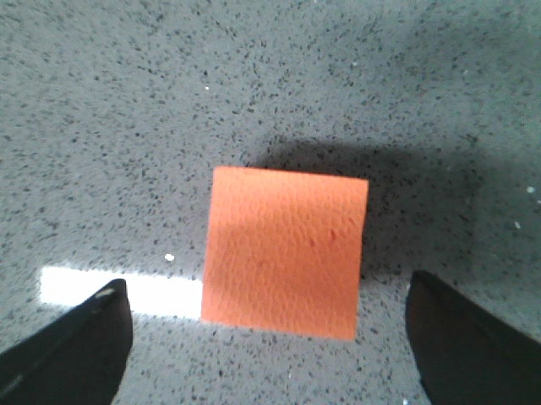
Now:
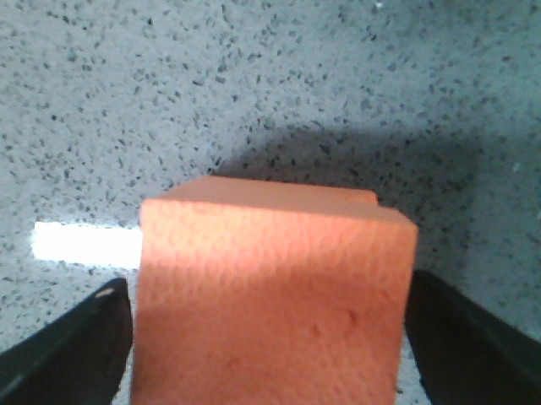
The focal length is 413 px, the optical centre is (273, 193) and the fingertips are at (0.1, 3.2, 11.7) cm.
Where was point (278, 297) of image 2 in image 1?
[290, 223]
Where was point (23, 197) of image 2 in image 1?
[112, 188]
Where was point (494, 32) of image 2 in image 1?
[429, 81]
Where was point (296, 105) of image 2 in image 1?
[300, 127]
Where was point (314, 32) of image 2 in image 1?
[312, 80]
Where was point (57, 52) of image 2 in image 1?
[143, 92]
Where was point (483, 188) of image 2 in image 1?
[427, 183]
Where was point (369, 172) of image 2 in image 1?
[350, 172]
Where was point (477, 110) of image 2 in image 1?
[420, 131]
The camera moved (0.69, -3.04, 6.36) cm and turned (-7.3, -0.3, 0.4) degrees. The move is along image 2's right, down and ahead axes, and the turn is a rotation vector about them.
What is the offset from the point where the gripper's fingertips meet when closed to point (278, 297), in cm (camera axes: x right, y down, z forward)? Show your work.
Same point in image 1: (290, 223)
Lens distortion: small
Without the rotation = (290, 223) rotated by (7.3, 0.3, -0.4) degrees = (292, 170)
Shift in y = 170 - 297 = -127 px
Pixels from centre = 170 - 193 = -23 px
Depth = (focal length * move down - pixels from centre * move ahead) / shift = (413 * (-3.04) - (-23) * 6.36) / (-127) = (-1255.52 - (-146.28)) / (-127) = -1109.24 / (-127) = 8.7 cm
Right of the camera = (x - centre x) * depth / focal length = (278 - 273) * 8.7 / 413 = 0.1 cm
Down from the camera = (y - centre y) * depth / focal length = (297 - 193) * 8.7 / 413 = 2.2 cm
Offset = (right, down, depth) - fingertips = (0.1, 2.2, 8.7) - (0.1, 3.2, 11.7) = (0.0, -1.0, -3.0) cm
Between the fingers? no
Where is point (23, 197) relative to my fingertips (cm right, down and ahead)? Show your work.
Same point in image 1: (112, 188)
Lens distortion: small
Without the rotation = (112, 188) rotated by (7.3, 0.3, -0.4) degrees = (113, 136)
Shift in x = 113 - 23 = 90 px
Pixels from centre = 113 - 273 = -160 px
Depth = (focal length * move right - pixels from centre * move ahead) / shift = (413 * 0.69 - (-160) * 6.36) / 90 = (284.97 - (-1017.6)) / 90 = 1302.57 / 90 = 14.5 cm
Right of the camera = (x - centre x) * depth / focal length = (23 - 273) * 14.5 / 413 = -8.8 cm
Down from the camera = (y - centre y) * depth / focal length = (197 - 193) * 14.5 / 413 = 0.1 cm
Offset = (right, down, depth) - fingertips = (-8.8, 0.1, 14.5) - (0.1, 3.2, 11.7) = (-8.9, -3.1, 2.8) cm
Between the fingers? no
